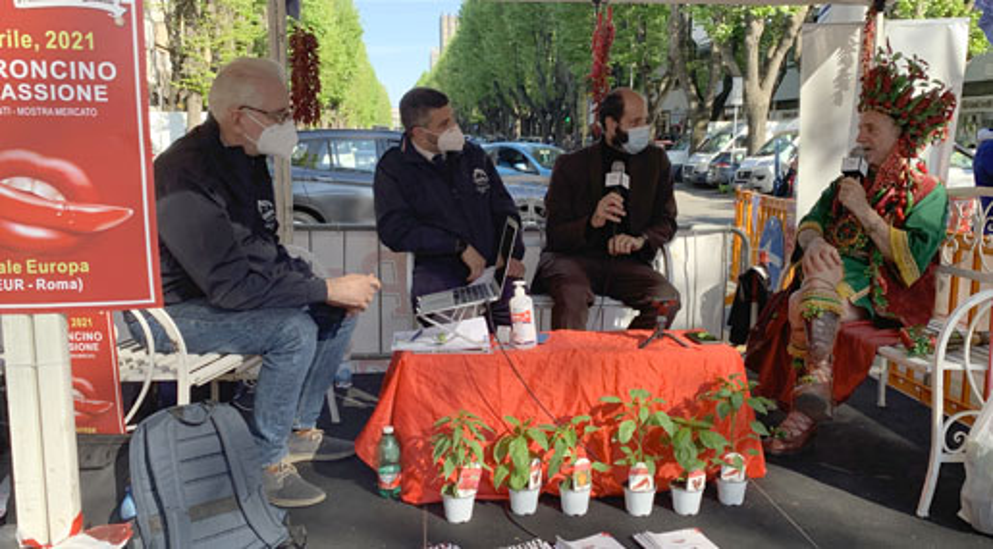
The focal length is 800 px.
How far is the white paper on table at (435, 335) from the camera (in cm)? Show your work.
Edges: (394, 337), (489, 333)
Physical size ≈ 38.7 cm
Size in the image = √((489 - 394)² + (337 - 333)²) = 95 px
Distance from the camera = focal length · physical size / size in the image = 800 · 38.7 / 95 = 325.9 cm
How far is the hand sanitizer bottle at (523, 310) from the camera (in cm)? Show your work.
Edges: (521, 280), (524, 348)
Physical size ≈ 27.0 cm
Size in the image = √((524 - 521)² + (348 - 280)²) = 68 px
Distance from the camera = focal length · physical size / size in the image = 800 · 27.0 / 68 = 317.6 cm
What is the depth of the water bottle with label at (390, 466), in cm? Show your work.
Edges: (389, 425), (388, 497)
Physical size ≈ 28.8 cm
Size in the image = √((389 - 388)² + (497 - 425)²) = 72 px
Distance from the camera = focal length · physical size / size in the image = 800 · 28.8 / 72 = 320.0 cm
